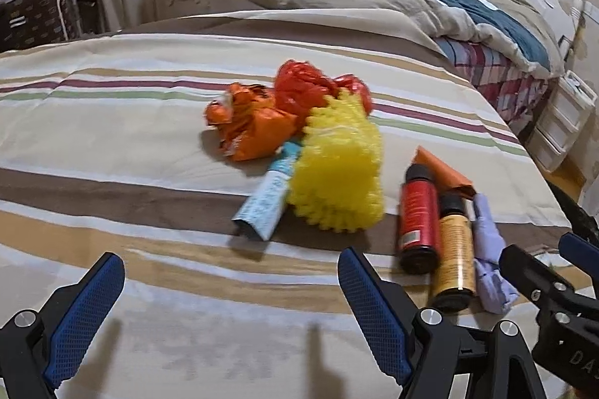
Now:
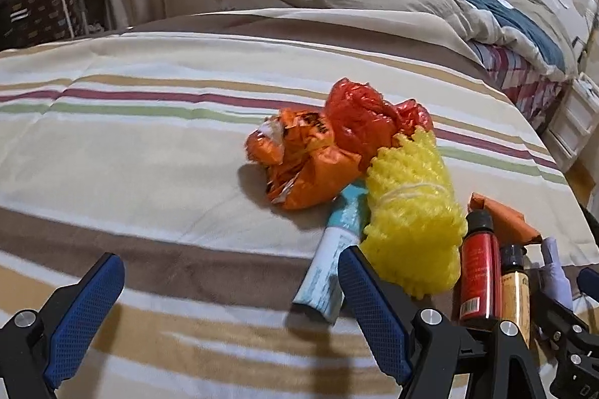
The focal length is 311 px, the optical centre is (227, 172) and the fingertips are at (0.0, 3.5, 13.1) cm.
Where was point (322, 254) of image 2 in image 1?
[259, 189]
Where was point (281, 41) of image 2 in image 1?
[248, 38]
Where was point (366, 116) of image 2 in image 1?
[304, 86]
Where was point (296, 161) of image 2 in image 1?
[243, 121]
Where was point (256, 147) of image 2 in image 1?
[212, 112]
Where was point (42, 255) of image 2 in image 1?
[37, 200]
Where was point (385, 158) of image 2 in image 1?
[315, 115]
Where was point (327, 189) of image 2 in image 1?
[265, 140]
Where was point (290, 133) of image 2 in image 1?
[237, 99]
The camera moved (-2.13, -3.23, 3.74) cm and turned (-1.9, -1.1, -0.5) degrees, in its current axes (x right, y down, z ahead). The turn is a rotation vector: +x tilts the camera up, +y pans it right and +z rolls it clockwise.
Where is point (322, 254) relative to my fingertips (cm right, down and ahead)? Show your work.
In image 1: (259, 189)
Lens distortion: small
Without the rotation = (259, 189) rotated by (1.9, 1.1, 0.5) degrees = (265, 179)
Disparity in y = 179 − 254 = -75 px
Pixels from centre = 179 − 172 = 7 px
Depth = (focal length × move down − pixels from centre × move ahead) ÷ disparity = (311 × (-3.23) − 7 × 3.74) ÷ (-75) = (-1004.53 − 26.18) ÷ (-75) = -1030.71 ÷ (-75) = 13.7 cm
Right of the camera ≈ 4.4 cm
Down from the camera ≈ 3.9 cm
Offset = (right, down, depth) − fingertips = (4.4, 3.9, 13.7) − (0.0, 3.5, 13.1) = (4.4, 0.4, 0.6) cm
Would the fingertips close on that exact spot? maybe
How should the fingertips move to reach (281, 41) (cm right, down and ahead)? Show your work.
In image 1: (248, 38)
Lens distortion: too large to triangulate
Estimated depth ≈ 29.4 cm
Right of the camera ≈ 5.5 cm
Down from the camera ≈ -13.4 cm
Offset = (right, down, depth) − fingertips = (5.5, -13.4, 29.4) − (0.0, 3.5, 13.1) = (5.5, -16.9, 16.3) cm
Would the fingertips close on that exact spot? no
